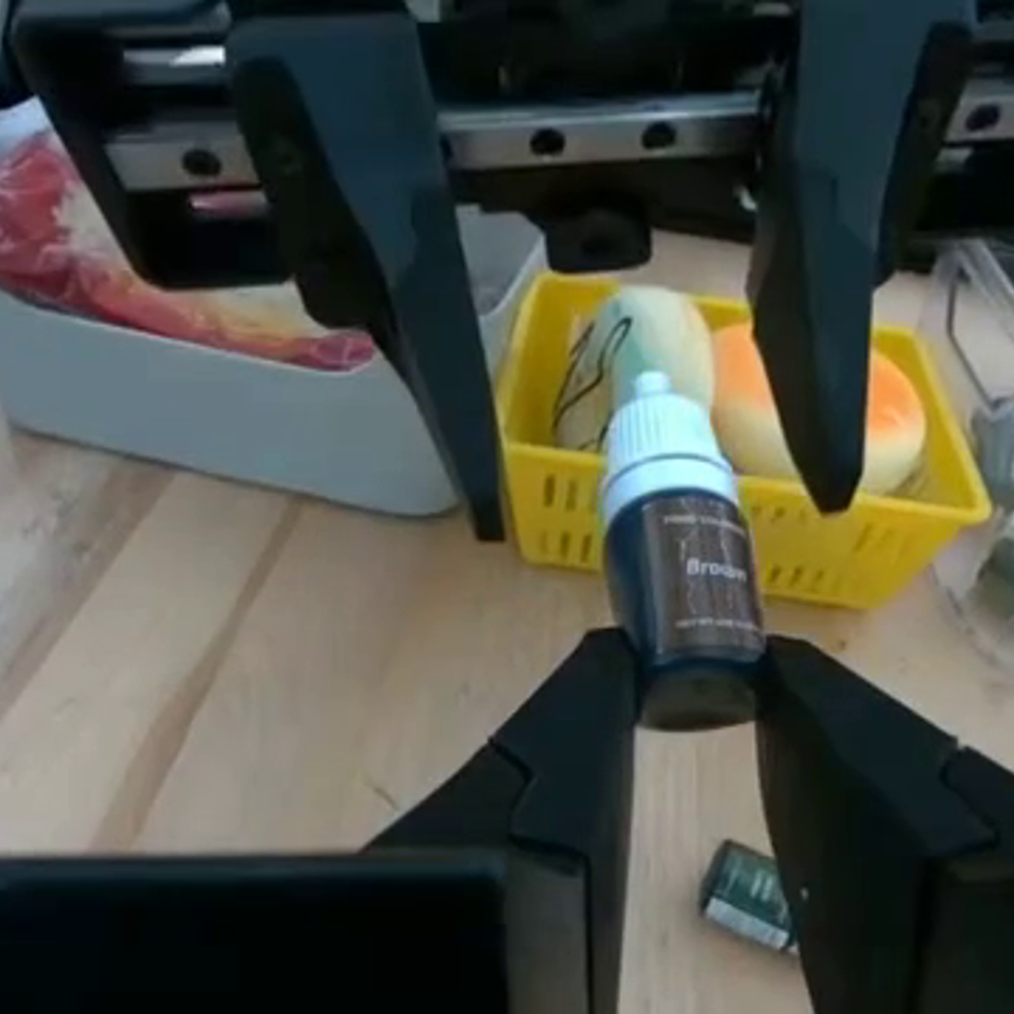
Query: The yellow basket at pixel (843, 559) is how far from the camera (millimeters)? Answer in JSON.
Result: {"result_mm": 292}
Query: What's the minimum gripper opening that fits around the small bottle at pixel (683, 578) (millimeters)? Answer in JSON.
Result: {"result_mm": 17}
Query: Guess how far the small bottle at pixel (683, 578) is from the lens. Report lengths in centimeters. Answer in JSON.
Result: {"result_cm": 10.0}
